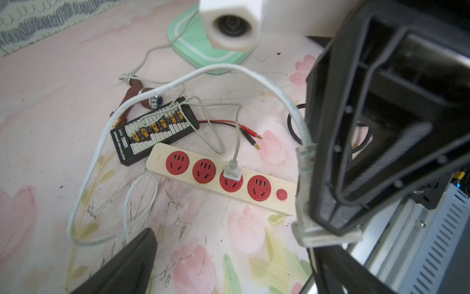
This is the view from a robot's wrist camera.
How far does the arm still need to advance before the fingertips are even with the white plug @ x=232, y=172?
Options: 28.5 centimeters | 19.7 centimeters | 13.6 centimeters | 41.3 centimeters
13.6 centimeters
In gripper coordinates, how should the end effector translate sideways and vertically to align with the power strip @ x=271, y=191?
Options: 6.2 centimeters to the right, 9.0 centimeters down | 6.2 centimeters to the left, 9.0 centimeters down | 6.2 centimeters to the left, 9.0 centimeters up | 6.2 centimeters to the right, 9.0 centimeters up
6.2 centimeters to the right, 9.0 centimeters down
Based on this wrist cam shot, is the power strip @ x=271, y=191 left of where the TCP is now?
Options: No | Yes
No
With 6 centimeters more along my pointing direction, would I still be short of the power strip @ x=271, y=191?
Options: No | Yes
Yes
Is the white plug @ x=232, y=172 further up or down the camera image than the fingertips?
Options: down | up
up
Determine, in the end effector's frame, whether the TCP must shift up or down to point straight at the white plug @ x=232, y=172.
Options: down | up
down
